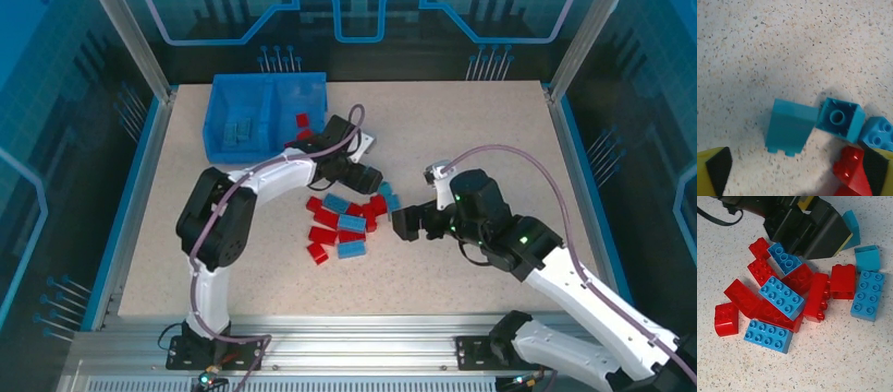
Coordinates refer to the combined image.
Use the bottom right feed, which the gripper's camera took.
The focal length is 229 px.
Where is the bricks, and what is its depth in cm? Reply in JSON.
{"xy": [781, 296], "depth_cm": 31.0}
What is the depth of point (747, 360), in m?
0.332
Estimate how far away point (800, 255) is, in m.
0.249
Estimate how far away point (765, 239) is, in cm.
41.7
